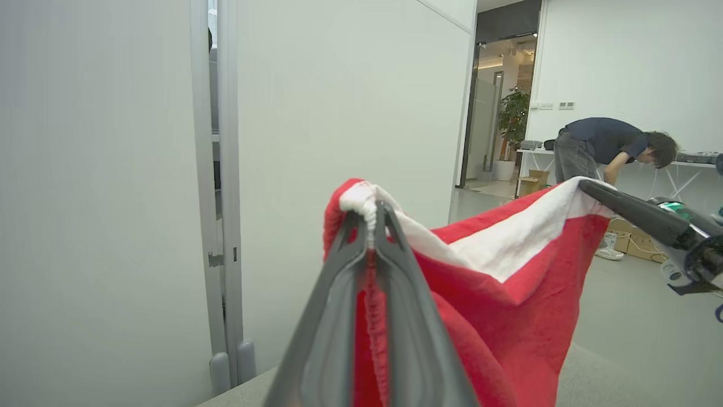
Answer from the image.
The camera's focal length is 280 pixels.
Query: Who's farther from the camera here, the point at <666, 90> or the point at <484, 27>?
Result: the point at <484, 27>
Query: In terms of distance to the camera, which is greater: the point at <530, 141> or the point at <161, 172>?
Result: the point at <530, 141>
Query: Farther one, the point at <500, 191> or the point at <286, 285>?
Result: the point at <500, 191>
